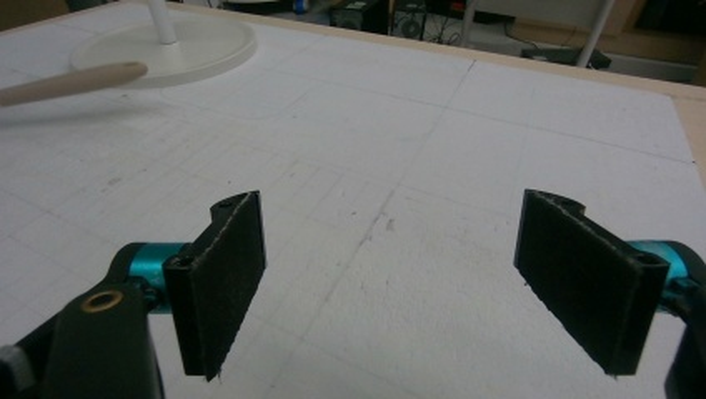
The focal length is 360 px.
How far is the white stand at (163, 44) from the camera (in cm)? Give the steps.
Physical size ≈ 20.9 cm
Opposite edges: (84, 44), (255, 44)
Apparent size = 255 - 84 = 171 px
Depth = focal length * physical size / apparent size = 360 * 20.9 / 171 = 44.0 cm
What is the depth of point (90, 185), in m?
0.255
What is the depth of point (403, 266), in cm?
20.3
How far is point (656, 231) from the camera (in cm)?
22.4
